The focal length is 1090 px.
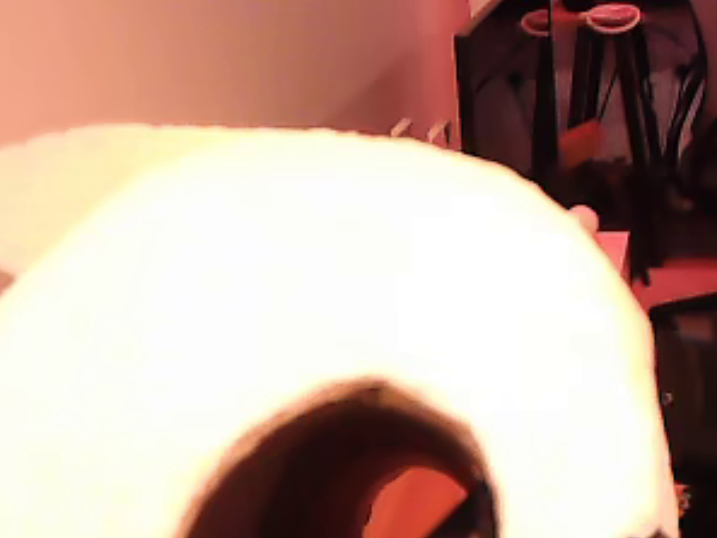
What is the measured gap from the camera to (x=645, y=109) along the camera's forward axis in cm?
259.6

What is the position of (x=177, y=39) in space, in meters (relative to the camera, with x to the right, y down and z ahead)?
(-0.187, -0.240, 1.189)

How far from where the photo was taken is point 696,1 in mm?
2099

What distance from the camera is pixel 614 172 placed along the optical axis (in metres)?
2.516

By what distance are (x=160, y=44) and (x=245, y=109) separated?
0.203m

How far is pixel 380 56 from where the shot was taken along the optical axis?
1.804 meters

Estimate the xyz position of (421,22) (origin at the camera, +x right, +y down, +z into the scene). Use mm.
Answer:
(116, -454, 2021)

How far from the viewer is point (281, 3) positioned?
143.9cm

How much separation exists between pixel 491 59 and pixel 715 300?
3.869 ft

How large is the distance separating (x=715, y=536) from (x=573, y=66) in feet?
7.438

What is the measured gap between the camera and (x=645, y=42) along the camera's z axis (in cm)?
258.2

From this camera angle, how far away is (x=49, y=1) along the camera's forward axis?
0.982 metres

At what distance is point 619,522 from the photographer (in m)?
0.108
